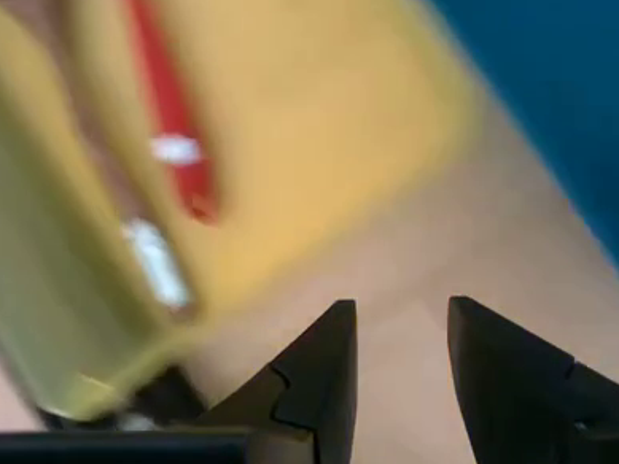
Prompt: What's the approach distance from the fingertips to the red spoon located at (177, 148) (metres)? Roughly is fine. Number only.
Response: 0.13

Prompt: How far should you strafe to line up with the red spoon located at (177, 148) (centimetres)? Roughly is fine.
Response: 9 left

